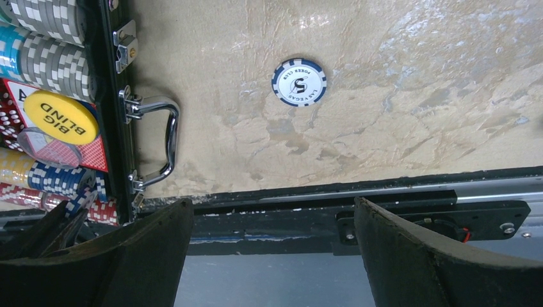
Operator: Measure the width of the blue chip @ (298, 81) from the image. Tell me briefly.
Robot: Around 4.1 centimeters, I'd say.
Operator: Find the depth of the blue chip @ (298, 81). Tell me briefly.
Robot: 20.7 centimeters from the camera.
